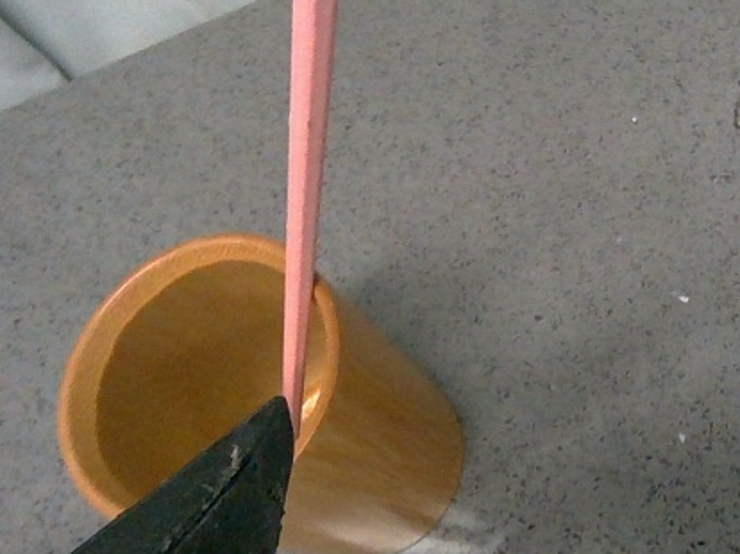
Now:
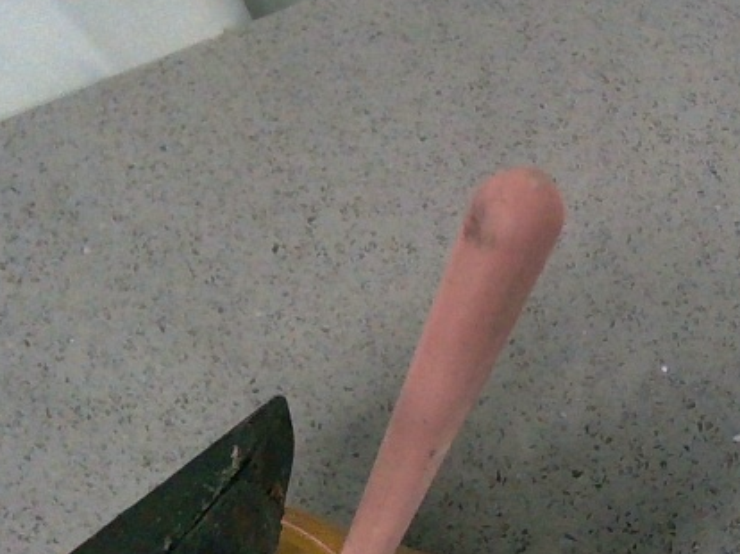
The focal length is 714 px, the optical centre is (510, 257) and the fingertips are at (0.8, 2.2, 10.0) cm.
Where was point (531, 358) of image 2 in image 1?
[511, 230]
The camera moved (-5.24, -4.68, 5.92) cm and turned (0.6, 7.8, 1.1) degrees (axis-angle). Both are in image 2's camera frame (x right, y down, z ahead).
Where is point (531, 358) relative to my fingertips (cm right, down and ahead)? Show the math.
Match in image 1: (511, 230)
Lens distortion: small
Corrected for the turn = (511, 230) rotated by (-0.6, -7.8, -1.1) degrees = (413, 238)
Parallax in y = 238 − 358 = -120 px
Pixels from centre = 238 − 257 = -19 px
Depth = (focal length × move down − pixels from centre × move ahead) / parallax = (714 × (-4.68) − (-19) × 5.92) / (-120) = (-3341.52 − (-112.48)) / (-120) = -3229.04 / (-120) = 26.9 cm
Right of the camera = (x − centre x) × depth / focal length = (531 − 510) × 26.9 / 714 = 0.8 cm
Down from the camera = (y − centre y) × depth / focal length = (358 − 257) × 26.9 / 714 = 3.8 cm
Offset = (right, down, depth) − fingertips = (0.8, 3.8, 26.9) − (0.8, 2.2, 10.0) = (0.0, 1.6, 16.9) cm
Between the fingers? no
